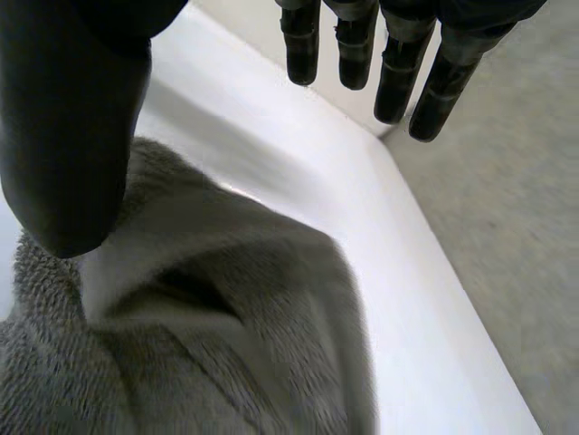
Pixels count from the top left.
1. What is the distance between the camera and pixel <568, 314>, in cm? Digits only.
51.8
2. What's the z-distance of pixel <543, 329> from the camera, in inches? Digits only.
21.1
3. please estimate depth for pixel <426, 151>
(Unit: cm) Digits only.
80.1
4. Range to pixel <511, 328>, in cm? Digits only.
56.7
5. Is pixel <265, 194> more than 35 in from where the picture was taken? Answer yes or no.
no
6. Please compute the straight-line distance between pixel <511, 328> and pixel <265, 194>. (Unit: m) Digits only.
0.475
